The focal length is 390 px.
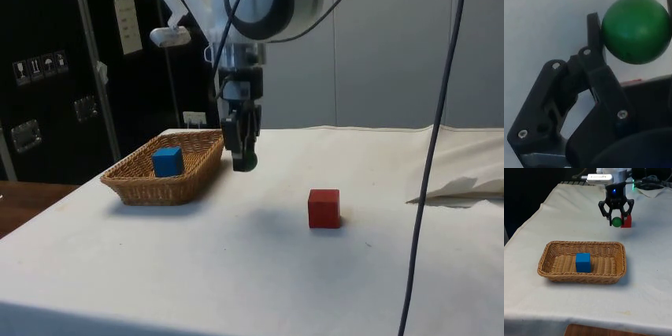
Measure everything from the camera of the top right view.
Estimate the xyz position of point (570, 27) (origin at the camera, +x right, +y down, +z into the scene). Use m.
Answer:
(-0.016, -0.052, 0.361)

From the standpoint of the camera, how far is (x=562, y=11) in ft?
1.149

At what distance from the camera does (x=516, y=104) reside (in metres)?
0.433

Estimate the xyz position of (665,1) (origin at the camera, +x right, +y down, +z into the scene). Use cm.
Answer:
(6.6, -7.1, 33.7)

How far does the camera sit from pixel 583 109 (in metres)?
0.429

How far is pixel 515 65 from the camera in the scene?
396 mm

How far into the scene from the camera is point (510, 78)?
16.07 inches

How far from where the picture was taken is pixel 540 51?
38.2 cm

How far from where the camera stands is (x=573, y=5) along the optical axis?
34.5cm

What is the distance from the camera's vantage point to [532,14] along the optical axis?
1.162 feet

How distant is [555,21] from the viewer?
0.358m
